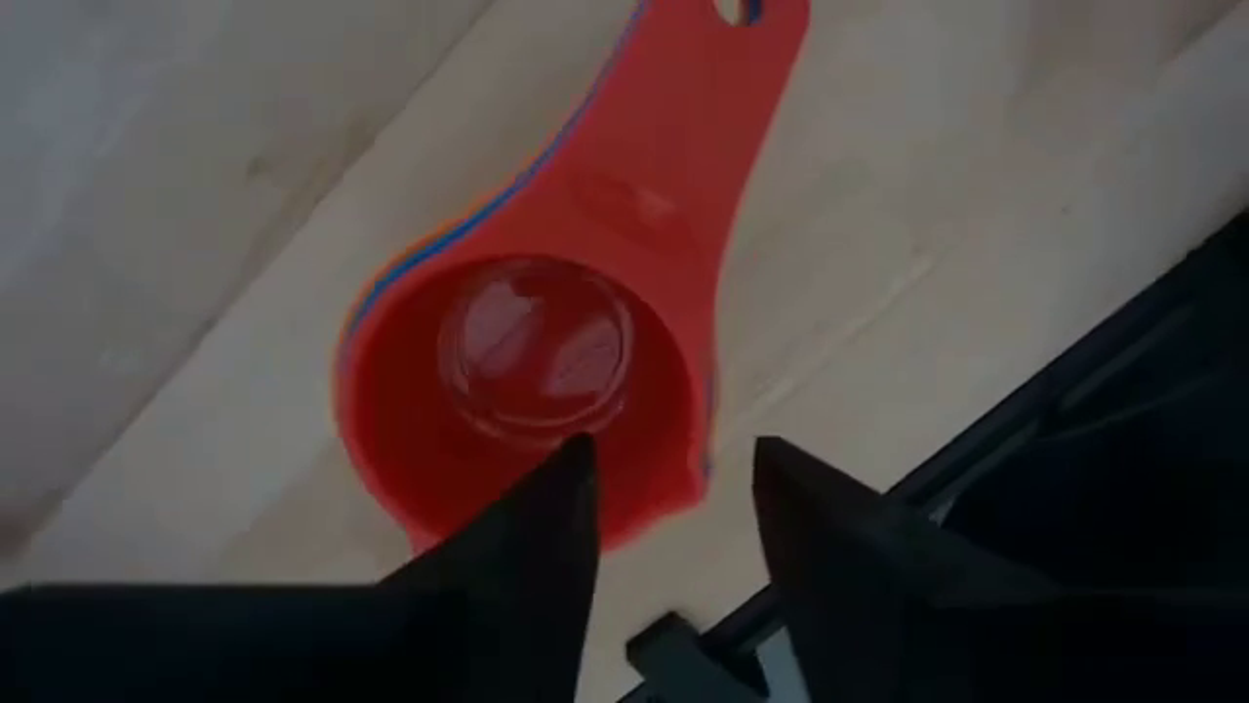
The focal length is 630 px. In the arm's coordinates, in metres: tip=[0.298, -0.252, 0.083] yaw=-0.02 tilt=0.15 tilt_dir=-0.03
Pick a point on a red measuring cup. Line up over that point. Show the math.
Red measuring cup: pixel (531, 332)
Where the gripper would land: (653, 396)
Error right in the picture ≈ -0.026 m
Error up in the picture ≈ 0.010 m
Picture right, in the arm's axes = (cos(yaw), sin(yaw)) = (cos(-0.02), sin(-0.02)) = (1.000, -0.020)
Picture up, in the arm's axes = (-sin(yaw), cos(yaw)) = (0.020, 1.000)
Move = error right · picture right + error up · picture up = -0.026 · (1.000, -0.020) + 0.010 · (0.020, 1.000) = (-0.026, 0.011) m
New position = tip + move = (0.298, -0.252) + (-0.026, 0.011) = (0.272, -0.241) m
Distance to move = √((-0.026)² + 0.011²) = 0.028 m
Lined up already (within 0.02 m)? 0.028 ≥ 0.02, so no
